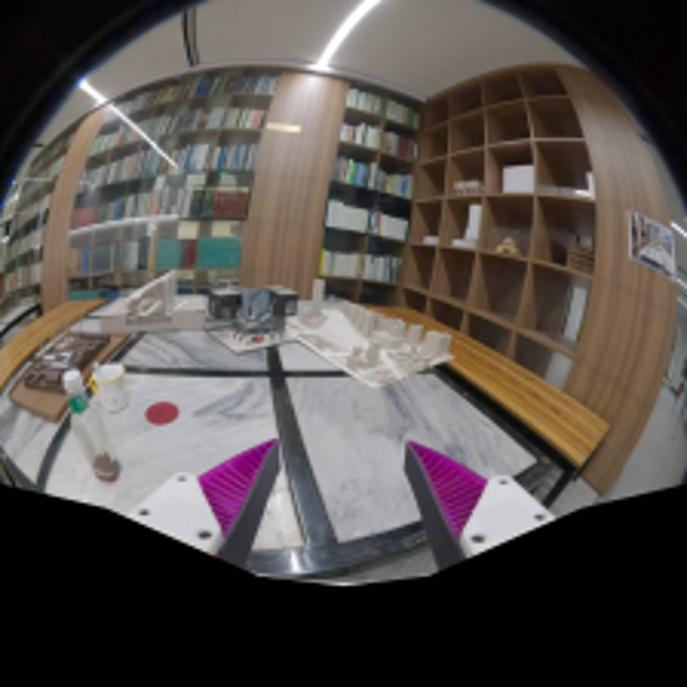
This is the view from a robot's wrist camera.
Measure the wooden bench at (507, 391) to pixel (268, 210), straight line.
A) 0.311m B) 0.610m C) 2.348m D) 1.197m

C

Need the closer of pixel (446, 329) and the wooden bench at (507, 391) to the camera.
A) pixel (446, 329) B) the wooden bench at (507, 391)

B

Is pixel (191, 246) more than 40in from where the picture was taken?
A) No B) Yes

B

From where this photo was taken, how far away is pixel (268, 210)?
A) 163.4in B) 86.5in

B

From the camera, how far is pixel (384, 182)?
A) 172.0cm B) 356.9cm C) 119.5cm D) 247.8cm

D

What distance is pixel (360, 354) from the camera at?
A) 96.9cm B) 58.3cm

A

